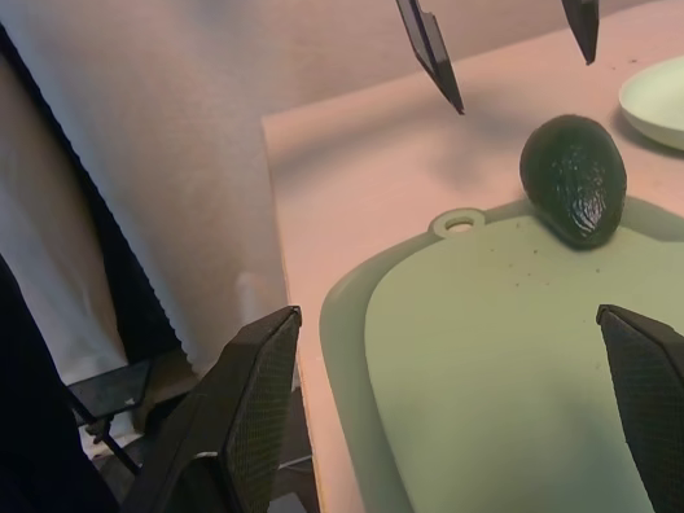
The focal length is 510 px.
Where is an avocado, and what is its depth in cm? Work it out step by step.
Location: (574, 178)
Edges: (533, 204), (621, 160)
Apparent span = √((621 - 533)² + (204 - 160)²) = 98 px
Physical span ≈ 5.6 cm
Depth = focal length × physical span / apparent span = 510 × 5.6 / 98 = 29.1 cm
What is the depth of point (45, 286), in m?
1.036
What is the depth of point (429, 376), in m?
0.245
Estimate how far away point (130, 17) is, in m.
0.855
